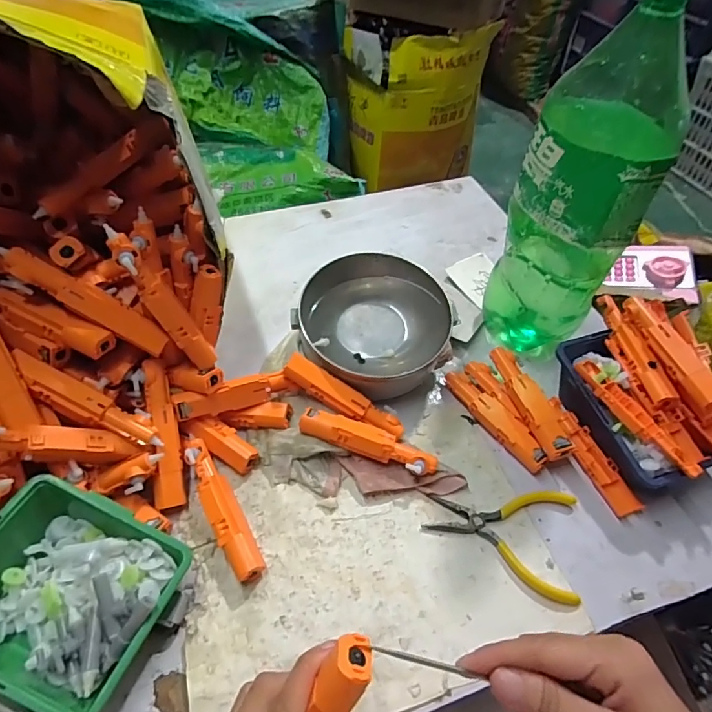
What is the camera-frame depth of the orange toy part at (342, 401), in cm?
42.8
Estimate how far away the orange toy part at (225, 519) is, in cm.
37.5
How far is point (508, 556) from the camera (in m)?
0.380
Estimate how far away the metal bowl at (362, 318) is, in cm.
47.1
